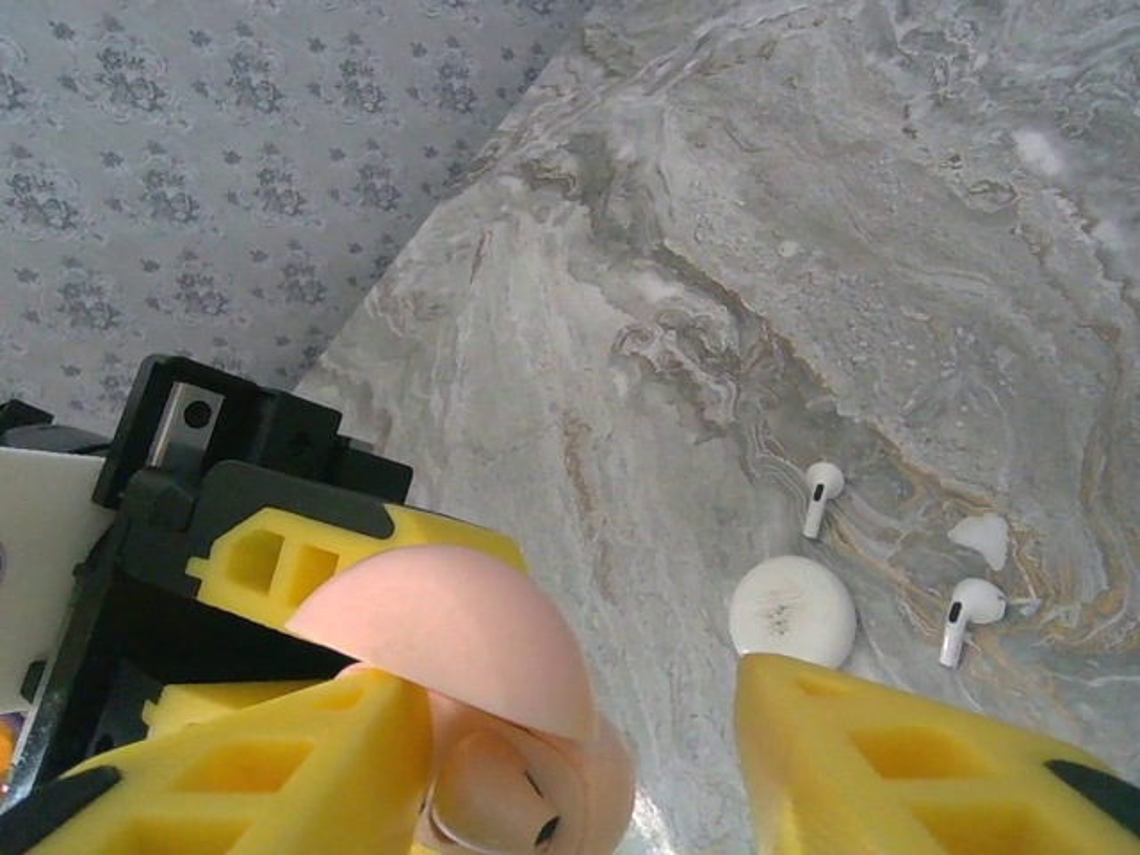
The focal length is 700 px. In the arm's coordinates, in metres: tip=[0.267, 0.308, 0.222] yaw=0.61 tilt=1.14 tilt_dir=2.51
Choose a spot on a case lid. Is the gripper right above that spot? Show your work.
Case lid: at (446, 624)
Going straight down, the gripper lands at: (580, 691)
Offset right in the image: about -0.004 m
Offset up in the image: about 0.004 m
Image right, in the arm's axes = (cos(yaw), sin(yaw)) = (cos(0.61), sin(0.61)) = (0.820, 0.573)
Image up, in the arm's axes = (-sin(yaw), cos(yaw)) = (-0.573, 0.820)
Move = offset right * image right + offset up * image up = -0.004 * (0.820, 0.573) + 0.004 * (-0.573, 0.820) = (-0.006, 0.001) m
Target = tip + move = (0.267, 0.308) + (-0.006, 0.001) = (0.261, 0.309) m
Distance to move = sqrt((-0.006)^2 + 0.001^2) = 0.006 m
Lined up (within 0.02 m)? 0.006 < 0.02, so yes
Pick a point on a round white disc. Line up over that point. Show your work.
Round white disc: at (793, 610)
Going straight down, the gripper lands at: (580, 691)
Offset right in the image: about -0.026 m, after correcting for the viewing angle (in raw pixels, the point is right of the landing spot)
Offset up in the image: about 0.067 m
Image right, in the arm's axes = (cos(yaw), sin(yaw)) = (cos(0.61), sin(0.61)) = (0.820, 0.573)
Image up, in the arm's axes = (-sin(yaw), cos(yaw)) = (-0.573, 0.820)
Move = offset right * image right + offset up * image up = -0.026 * (0.820, 0.573) + 0.067 * (-0.573, 0.820) = (-0.060, 0.040) m
Target = tip + move = (0.267, 0.308) + (-0.060, 0.040) = (0.207, 0.348) m
Distance to move = sqrt((-0.060)^2 + 0.040^2) = 0.072 m
Lined up before moving (within 0.02 m)? 0.072 >= 0.02, so no
